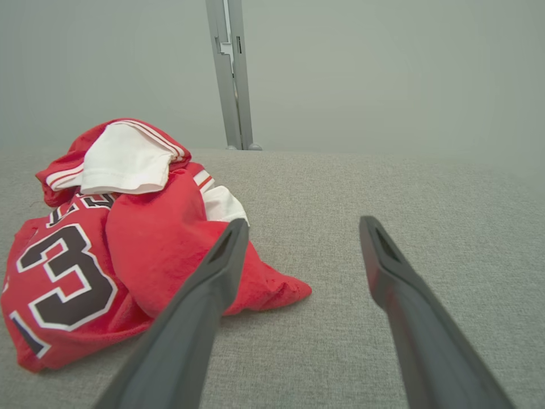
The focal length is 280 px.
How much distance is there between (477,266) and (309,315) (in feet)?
0.515

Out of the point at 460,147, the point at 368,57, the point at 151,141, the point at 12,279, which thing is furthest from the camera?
the point at 460,147

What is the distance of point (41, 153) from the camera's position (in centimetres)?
47.5

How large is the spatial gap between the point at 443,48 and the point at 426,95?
105 mm

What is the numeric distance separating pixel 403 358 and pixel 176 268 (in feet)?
0.501

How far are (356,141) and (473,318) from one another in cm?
61.4

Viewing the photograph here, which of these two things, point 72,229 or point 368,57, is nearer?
point 72,229

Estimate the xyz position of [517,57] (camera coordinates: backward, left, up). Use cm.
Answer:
(-57.3, -55.0, 33.1)

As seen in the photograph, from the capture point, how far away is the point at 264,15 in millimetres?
618

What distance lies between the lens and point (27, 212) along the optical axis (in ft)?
1.036

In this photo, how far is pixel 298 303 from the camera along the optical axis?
0.208 metres

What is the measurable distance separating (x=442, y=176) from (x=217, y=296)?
0.383 meters

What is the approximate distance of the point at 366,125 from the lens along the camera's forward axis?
28.25 inches

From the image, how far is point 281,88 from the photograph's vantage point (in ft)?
2.297

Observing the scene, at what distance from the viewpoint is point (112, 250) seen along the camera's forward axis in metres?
0.193

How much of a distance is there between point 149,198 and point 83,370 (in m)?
0.125

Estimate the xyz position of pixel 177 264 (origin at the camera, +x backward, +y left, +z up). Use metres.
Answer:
(-0.188, 0.061, -0.039)

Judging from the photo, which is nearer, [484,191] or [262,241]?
[262,241]

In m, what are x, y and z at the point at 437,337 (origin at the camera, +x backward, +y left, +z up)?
(-0.060, -0.037, -0.030)

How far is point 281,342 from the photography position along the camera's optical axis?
186 millimetres

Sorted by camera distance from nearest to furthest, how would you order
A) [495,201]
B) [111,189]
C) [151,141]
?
[111,189] → [151,141] → [495,201]

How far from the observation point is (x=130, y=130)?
26.4cm

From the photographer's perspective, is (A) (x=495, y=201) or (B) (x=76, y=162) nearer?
(B) (x=76, y=162)
